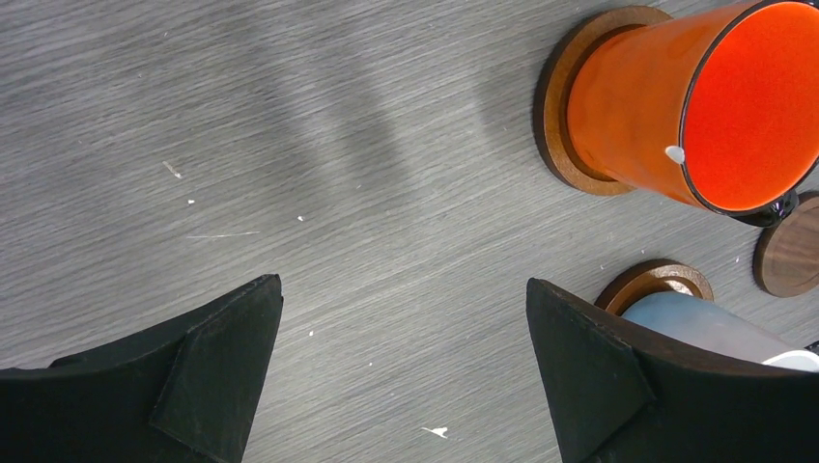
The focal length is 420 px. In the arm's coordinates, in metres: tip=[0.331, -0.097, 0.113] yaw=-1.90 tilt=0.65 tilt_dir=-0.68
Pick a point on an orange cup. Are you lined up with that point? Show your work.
Orange cup: pixel (663, 101)
Going straight down, the gripper lands at: (362, 221)
Error right in the image ≈ 0.112 m
Error up in the image ≈ 0.064 m
Image right, in the arm's axes = (cos(yaw), sin(yaw)) = (cos(-1.90), sin(-1.90)) = (-0.323, -0.946)
Image up, in the arm's axes = (-sin(yaw), cos(yaw)) = (0.946, -0.323)
Move = error right * image right + error up * image up = 0.112 * (-0.323, -0.946) + 0.064 * (0.946, -0.323) = (0.024, -0.127) m
Goal = tip + move = (0.331, -0.097) + (0.024, -0.127) = (0.355, -0.224) m
Length of the move = sqrt(0.024^2 + (-0.127)^2) = 0.129 m
Lined up (within 0.02 m)? 0.129 >= 0.02, so no
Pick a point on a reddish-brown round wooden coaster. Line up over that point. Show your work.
Reddish-brown round wooden coaster: pixel (786, 256)
Going straight down, the gripper lands at: (362, 221)
Error right in the image ≈ 0.339 m
Error up in the image ≈ -0.050 m
Image right, in the arm's axes = (cos(yaw), sin(yaw)) = (cos(-1.90), sin(-1.90)) = (-0.323, -0.946)
Image up, in the arm's axes = (-sin(yaw), cos(yaw)) = (0.946, -0.323)
Move = error right * image right + error up * image up = 0.339 * (-0.323, -0.946) + (-0.050) * (0.946, -0.323) = (-0.157, -0.305) m
Goal = tip + move = (0.331, -0.097) + (-0.157, -0.305) = (0.174, -0.402) m
Length of the move = sqrt((-0.157)^2 + (-0.305)^2) = 0.343 m
Lined up before moving (within 0.02 m)? 0.343 >= 0.02, so no
